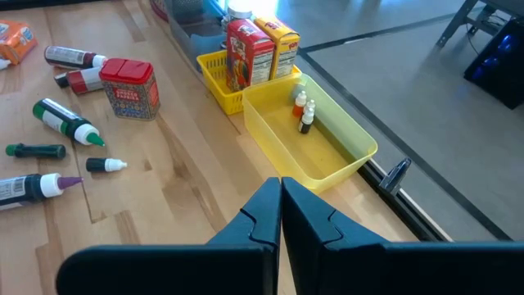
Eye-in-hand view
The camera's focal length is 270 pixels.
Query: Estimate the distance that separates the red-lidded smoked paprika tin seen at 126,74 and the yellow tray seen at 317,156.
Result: 30 cm
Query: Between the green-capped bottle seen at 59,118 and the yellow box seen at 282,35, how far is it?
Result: 34 cm
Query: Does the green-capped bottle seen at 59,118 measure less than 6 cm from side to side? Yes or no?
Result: yes
